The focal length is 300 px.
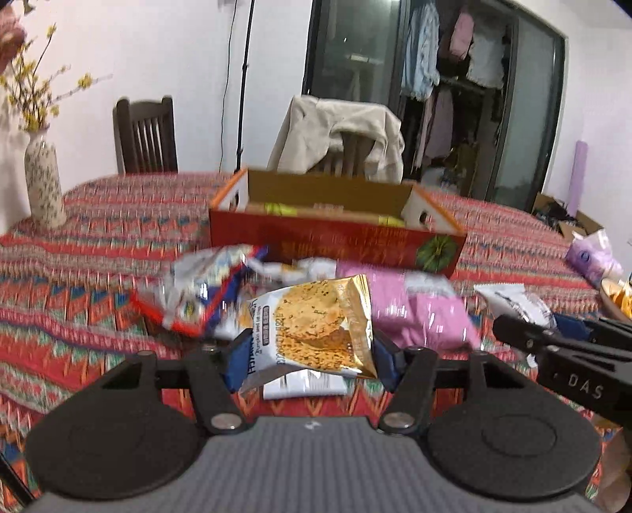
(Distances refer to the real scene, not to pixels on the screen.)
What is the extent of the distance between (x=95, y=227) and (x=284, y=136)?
96.5 centimetres

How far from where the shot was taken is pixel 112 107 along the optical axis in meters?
0.653

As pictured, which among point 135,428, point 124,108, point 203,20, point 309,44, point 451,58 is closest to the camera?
point 135,428

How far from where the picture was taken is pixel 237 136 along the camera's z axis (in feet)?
5.668

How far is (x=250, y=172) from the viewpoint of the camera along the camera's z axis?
520mm

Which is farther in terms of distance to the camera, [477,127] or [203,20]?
[477,127]

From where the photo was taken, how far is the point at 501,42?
197.7 centimetres

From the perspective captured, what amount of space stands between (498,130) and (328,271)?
3.873m

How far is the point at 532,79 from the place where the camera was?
166.9cm

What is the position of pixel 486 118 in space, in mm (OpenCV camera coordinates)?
(2340, -1952, 3150)

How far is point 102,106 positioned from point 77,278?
0.649m

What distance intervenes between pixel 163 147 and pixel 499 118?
12.362 feet

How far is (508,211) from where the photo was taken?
779 millimetres

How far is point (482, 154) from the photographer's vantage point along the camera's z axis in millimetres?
3328

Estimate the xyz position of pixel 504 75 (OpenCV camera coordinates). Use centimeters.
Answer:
(203.6, -199.2, 218.5)

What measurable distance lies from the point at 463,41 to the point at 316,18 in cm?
144.9

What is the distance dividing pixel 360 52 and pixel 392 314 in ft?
7.036

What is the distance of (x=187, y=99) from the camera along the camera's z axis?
1.176m

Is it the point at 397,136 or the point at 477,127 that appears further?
the point at 477,127

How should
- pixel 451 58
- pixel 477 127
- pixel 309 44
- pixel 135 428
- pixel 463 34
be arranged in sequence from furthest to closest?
1. pixel 477 127
2. pixel 451 58
3. pixel 463 34
4. pixel 309 44
5. pixel 135 428

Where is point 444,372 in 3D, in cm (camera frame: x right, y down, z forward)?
(4.5, 3.8, 8.9)

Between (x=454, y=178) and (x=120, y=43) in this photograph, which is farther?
(x=454, y=178)

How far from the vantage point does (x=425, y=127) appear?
2872 millimetres
